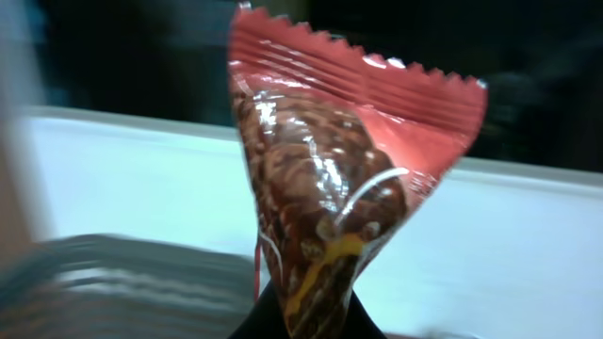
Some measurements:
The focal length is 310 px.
### Is the point at (149, 223) more remote from the camera than the point at (75, 254)? (yes/no)
yes

### Estimate the camera's range to the point at (482, 258). Answer in centimetres. Just the number.
52.5

### how far is the point at (561, 79) from the point at (482, 258) in real life
Answer in centimetres. Just the number.
30.7

### I'm checking: the point at (233, 234) further than 40 cm from the camera? (yes/no)
yes

### Estimate the distance between the camera and the point at (581, 186). Answer in centimetres. Just the number.
48.4

### Tell me if the point at (561, 79) is beyond 63 cm from the camera. (yes/no)
no

### Please compute the straight-line distance between the point at (520, 145) and the point at (233, 234). Answer in centimetres. Just the number.
51.0

